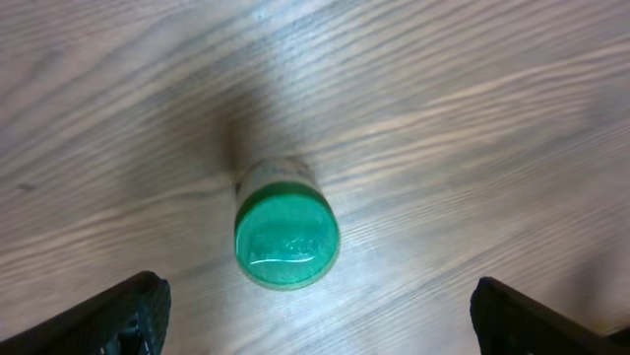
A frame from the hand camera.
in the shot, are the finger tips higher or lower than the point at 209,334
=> higher
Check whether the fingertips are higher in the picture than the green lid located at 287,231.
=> no
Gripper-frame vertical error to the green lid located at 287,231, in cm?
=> 4.1 cm down
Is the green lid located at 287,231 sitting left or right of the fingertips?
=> left
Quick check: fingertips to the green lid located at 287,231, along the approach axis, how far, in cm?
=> 8.9 cm
